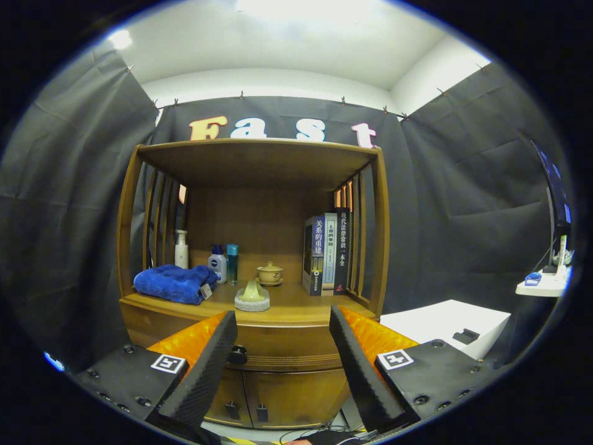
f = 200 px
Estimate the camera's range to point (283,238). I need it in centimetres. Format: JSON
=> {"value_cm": 71.8}
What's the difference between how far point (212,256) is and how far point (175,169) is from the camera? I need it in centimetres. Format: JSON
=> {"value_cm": 10.9}
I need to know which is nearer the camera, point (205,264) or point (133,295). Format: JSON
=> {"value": "point (133,295)"}
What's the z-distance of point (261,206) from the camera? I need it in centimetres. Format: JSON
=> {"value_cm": 72.8}
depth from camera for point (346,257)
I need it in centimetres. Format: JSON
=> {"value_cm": 53.9}
